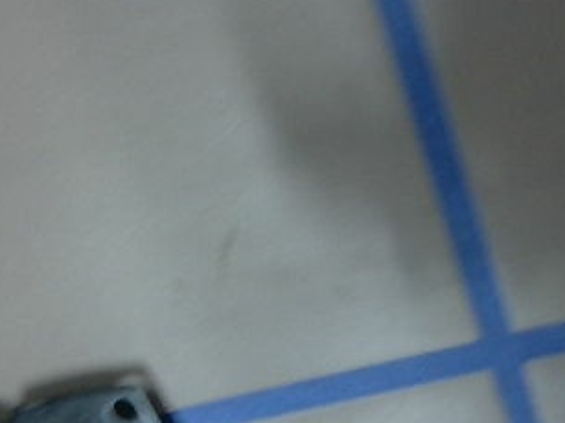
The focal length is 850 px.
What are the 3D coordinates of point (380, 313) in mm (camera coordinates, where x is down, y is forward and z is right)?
(30, 249, 29)

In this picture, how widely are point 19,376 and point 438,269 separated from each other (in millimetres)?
132

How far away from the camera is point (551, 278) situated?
24.0cm

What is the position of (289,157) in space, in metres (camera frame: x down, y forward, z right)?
(-0.015, 0.240, 0.002)

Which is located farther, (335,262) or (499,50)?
(335,262)

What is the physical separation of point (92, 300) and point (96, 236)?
0.80 inches

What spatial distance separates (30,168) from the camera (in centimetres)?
25.0

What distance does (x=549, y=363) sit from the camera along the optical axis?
0.810 feet

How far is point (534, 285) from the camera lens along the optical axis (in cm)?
24.1

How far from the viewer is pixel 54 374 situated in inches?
10.53

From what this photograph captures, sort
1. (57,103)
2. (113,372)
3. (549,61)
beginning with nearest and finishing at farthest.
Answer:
(549,61) < (57,103) < (113,372)

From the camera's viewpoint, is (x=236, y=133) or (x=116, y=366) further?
(x=116, y=366)

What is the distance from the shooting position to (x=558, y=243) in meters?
0.237

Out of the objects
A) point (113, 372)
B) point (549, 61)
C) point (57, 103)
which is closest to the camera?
point (549, 61)

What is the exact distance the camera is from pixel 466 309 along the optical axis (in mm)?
246

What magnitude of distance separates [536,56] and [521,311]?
0.074m

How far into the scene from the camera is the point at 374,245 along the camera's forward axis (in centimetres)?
24.4

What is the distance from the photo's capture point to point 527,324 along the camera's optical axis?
24.5 cm

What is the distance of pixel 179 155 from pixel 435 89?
0.242 ft

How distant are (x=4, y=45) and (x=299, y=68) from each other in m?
0.081

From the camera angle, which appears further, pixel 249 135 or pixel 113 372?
pixel 113 372

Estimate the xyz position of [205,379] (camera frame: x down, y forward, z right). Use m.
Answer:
(0.051, 0.262, -0.023)

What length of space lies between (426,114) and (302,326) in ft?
0.238
